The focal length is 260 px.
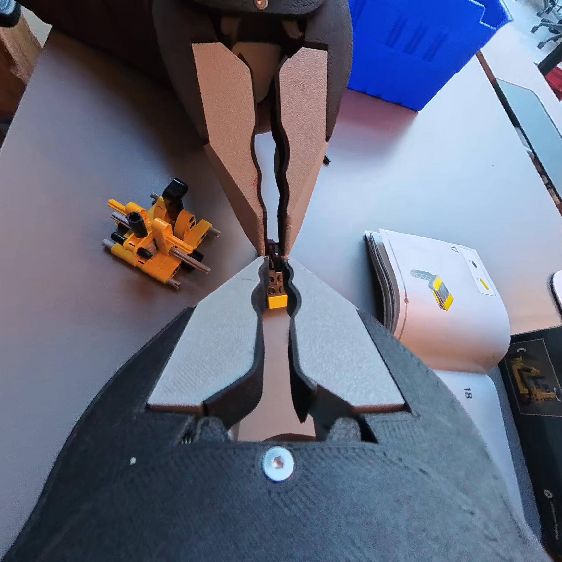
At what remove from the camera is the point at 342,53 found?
0.13m

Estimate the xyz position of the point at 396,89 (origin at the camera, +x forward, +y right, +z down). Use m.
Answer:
(0.316, 0.138, -0.228)

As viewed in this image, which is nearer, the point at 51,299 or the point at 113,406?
the point at 113,406

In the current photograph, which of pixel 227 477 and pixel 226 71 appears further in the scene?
pixel 226 71

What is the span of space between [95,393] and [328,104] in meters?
0.20

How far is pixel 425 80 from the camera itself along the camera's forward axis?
30.5cm

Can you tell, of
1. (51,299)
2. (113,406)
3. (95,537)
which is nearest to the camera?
(95,537)

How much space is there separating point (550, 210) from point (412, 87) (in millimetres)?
239

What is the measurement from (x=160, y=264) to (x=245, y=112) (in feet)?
0.33

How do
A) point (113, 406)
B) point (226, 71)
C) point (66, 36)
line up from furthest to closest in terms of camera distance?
point (66, 36) > point (226, 71) > point (113, 406)

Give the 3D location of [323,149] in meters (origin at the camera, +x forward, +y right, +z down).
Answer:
(0.139, 0.022, -0.070)

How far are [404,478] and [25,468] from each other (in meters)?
0.17

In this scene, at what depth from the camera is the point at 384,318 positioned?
19.4cm

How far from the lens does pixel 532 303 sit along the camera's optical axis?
26.7cm

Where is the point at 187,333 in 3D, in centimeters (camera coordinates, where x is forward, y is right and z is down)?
(8.4, -3.0, 1.7)

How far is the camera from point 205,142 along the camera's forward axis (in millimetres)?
127

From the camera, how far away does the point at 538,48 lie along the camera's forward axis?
304.6 centimetres

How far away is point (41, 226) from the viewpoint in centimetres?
16.4

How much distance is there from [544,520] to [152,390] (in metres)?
0.28

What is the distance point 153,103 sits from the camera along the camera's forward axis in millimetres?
227

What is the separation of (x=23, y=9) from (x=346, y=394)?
4.263 feet

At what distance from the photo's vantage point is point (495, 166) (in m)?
0.35

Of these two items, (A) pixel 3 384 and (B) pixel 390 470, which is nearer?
(B) pixel 390 470
